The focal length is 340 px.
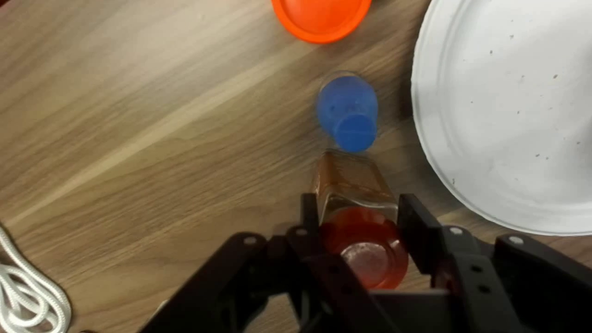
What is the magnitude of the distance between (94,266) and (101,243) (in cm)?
2.6

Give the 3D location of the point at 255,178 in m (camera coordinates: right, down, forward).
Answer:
(-0.033, 0.008, 0.261)

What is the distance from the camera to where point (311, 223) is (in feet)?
0.44

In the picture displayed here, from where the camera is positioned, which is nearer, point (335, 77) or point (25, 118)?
point (335, 77)

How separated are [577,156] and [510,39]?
96mm

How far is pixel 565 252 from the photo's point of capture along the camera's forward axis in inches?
10.31

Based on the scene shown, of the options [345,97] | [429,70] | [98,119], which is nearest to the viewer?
[345,97]

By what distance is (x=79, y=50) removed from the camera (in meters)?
0.24

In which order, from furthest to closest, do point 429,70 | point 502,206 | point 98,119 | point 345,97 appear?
1. point 98,119
2. point 502,206
3. point 429,70
4. point 345,97

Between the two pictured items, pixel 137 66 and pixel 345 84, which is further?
pixel 137 66

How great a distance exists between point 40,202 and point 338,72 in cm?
26.6

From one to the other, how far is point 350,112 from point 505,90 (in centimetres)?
15.2

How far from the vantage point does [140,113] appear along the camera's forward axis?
25.1 centimetres

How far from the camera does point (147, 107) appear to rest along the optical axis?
24.9 cm

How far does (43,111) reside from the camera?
0.845 feet

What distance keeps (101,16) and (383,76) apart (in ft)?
0.64

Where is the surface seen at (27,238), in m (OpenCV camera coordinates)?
(-0.237, 0.061, 0.298)

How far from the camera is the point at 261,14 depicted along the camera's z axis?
0.727 feet

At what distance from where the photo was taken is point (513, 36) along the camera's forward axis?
0.21 meters

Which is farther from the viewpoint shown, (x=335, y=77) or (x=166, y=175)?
(x=166, y=175)

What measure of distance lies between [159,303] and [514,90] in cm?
33.2

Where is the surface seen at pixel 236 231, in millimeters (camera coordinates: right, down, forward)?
(-50, 51, 277)

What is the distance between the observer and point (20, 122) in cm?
26.2
